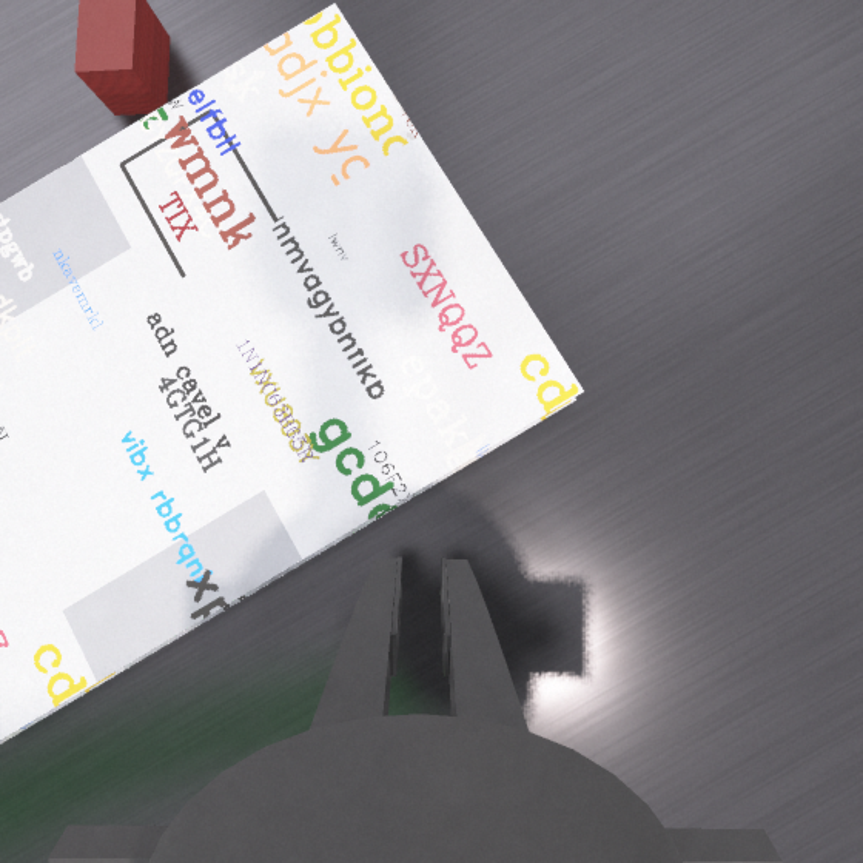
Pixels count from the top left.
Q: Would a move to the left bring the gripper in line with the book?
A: Yes.
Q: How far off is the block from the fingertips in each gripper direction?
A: The end effector reaches the block with its fingertips after moving 9.4 cm left, 14.7 cm up and 6.8 cm forward.
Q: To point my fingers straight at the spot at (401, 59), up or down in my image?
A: As shown by the wrist cam, the gripper reaches the spot at (401, 59) in aim by moving up.
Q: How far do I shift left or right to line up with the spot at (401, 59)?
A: The lateral shift required before the jaws line up with the spot at (401, 59) is 0.7 cm left.
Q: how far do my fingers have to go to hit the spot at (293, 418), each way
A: Your fingertips get to the spot at (293, 418) if you move the hand 3.8 cm left, 4.0 cm up and 2.4 cm forward.
